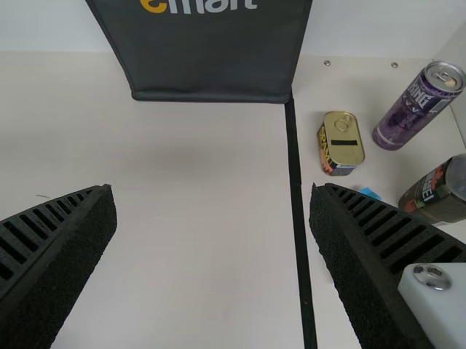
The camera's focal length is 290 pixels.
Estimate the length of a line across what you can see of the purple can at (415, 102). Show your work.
Actual size ≈ 5.6 cm
Edges: (404, 92), (432, 119)
Size in pixels = √((432 - 404)² + (119 - 92)²) = 39 px
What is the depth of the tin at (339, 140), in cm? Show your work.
Actual size ≈ 10.9 cm
Edges: (336, 111), (344, 175)
Size in pixels = √((344 - 336)² + (175 - 111)²) = 64 px
Depth = focal length × actual size / size in pixels = 290 × 10.9 / 64 = 49.4 cm
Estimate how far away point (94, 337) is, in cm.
37.7
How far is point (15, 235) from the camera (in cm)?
8.1
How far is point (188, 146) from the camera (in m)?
0.501
